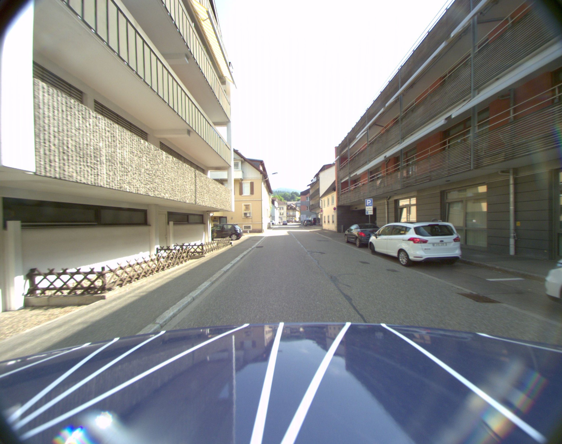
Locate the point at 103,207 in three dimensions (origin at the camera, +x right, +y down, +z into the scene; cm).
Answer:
(-505, -46, 559)

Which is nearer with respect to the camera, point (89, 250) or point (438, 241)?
point (89, 250)

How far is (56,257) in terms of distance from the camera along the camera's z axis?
442 cm

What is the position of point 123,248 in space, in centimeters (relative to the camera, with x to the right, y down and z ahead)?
(-499, 77, 619)

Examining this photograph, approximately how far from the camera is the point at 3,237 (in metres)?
3.57

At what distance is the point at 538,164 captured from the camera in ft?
20.4

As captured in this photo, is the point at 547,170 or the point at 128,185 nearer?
the point at 128,185

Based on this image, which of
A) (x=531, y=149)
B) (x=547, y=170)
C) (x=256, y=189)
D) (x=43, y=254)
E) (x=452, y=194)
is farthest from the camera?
(x=256, y=189)

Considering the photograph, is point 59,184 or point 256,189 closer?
point 59,184

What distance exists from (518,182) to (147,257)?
45.4ft

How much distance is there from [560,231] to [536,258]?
3.45 feet

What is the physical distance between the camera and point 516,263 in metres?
6.77

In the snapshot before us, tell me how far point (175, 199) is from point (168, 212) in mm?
3072

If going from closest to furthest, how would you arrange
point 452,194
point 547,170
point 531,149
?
1. point 531,149
2. point 547,170
3. point 452,194

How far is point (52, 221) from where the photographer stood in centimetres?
445

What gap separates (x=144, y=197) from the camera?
4769 mm

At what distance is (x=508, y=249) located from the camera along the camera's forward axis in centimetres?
755

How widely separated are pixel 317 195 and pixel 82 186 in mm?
40565

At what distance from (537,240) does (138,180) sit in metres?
12.3

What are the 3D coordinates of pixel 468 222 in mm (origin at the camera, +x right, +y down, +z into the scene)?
(9144, -85, 9667)

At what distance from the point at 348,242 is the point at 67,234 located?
13.7 meters

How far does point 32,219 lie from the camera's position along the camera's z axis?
4.08m

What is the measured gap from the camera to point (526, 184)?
7.00m
